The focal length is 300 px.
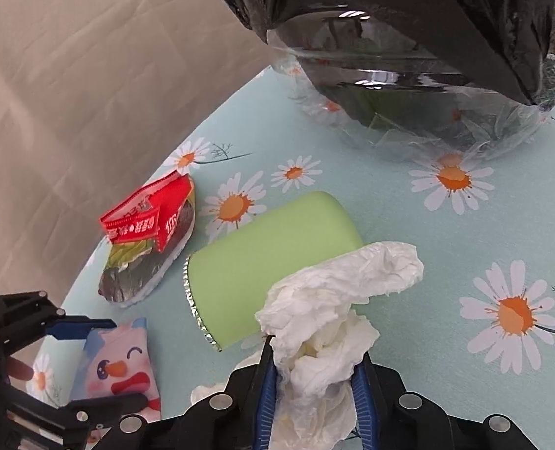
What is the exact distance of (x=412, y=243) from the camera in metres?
0.162

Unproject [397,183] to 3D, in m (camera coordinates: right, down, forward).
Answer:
(0.078, -0.029, 0.189)

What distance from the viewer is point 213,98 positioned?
560mm

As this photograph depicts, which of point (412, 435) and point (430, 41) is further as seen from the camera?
point (430, 41)

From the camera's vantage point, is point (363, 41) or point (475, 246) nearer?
point (363, 41)

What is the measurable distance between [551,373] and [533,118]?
14.4 centimetres

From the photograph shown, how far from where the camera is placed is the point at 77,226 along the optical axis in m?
0.439

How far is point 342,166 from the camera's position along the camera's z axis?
21.4 cm

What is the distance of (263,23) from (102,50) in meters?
0.381

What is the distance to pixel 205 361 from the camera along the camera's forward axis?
169 millimetres

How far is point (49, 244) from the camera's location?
40.3 cm

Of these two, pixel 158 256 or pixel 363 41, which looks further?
pixel 158 256

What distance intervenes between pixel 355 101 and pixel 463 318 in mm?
141

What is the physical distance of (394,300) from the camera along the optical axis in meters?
0.148

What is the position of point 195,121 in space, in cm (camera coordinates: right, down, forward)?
(-16.0, -20.4, 55.3)

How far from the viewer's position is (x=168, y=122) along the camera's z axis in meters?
0.510

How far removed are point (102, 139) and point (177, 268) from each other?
1.141 ft

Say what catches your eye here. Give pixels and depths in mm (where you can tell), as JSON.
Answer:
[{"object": "beige curtain", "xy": [40, 66]}, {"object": "crumpled white tissue", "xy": [331, 327], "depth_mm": 105}, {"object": "black bag", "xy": [414, 42], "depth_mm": 100}]
